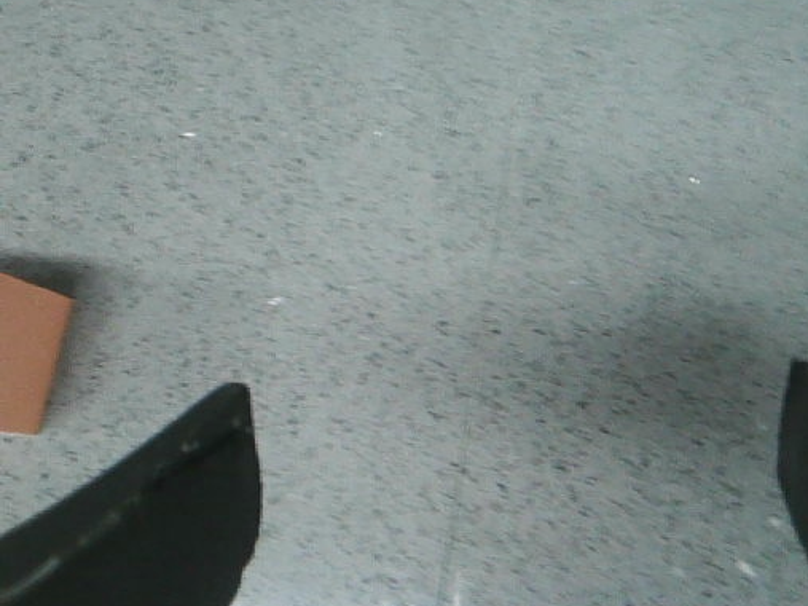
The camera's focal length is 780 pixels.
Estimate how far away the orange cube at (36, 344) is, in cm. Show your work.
Real size: about 6.2 cm
Edge pixels: (36, 286), (36, 432)
Size in the image = 432 - 286 = 146 px
Distance from the camera = focal length * real size / size in the image = 780 * 6.2 / 146 = 33.1 cm
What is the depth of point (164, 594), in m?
0.086
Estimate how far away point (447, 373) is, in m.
0.348
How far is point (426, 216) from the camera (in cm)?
37.1
